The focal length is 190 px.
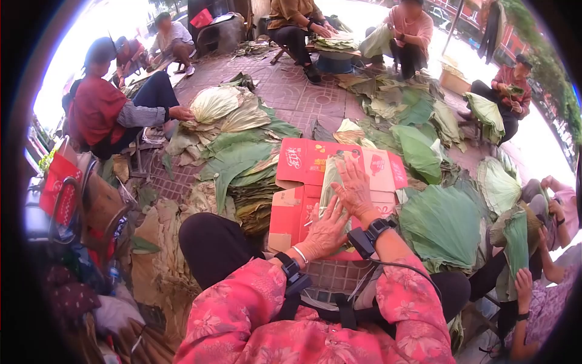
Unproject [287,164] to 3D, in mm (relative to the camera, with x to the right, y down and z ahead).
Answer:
(-66, -72, 578)

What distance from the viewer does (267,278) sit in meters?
0.317

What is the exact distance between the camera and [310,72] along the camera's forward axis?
3.901 feet

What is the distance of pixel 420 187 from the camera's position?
2.347 feet

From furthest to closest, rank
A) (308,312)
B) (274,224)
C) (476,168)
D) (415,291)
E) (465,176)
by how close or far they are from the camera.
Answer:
(476,168) > (465,176) > (274,224) > (308,312) > (415,291)

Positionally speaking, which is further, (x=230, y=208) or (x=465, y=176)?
(x=465, y=176)

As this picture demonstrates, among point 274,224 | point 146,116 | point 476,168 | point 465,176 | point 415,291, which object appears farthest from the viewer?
point 476,168

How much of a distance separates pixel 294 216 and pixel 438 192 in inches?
21.18

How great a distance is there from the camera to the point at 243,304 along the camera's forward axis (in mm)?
261

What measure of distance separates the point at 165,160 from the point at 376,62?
1.815 meters

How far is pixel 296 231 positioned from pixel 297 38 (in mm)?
1145

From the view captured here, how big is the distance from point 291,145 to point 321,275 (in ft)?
1.631

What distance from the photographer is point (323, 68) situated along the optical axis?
1.380m

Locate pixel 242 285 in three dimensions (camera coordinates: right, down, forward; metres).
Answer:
(-0.117, 0.176, 0.286)

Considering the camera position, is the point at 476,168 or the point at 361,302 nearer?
the point at 361,302

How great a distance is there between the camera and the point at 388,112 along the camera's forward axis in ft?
3.330

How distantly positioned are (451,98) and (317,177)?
185.1 centimetres

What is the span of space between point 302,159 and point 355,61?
1.310 meters

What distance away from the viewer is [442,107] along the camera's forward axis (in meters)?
1.018

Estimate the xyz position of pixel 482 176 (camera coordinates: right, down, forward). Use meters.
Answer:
(1.204, -0.080, 0.854)

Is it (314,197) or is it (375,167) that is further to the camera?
(375,167)

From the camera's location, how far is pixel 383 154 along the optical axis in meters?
0.649

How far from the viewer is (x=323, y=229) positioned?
429 millimetres
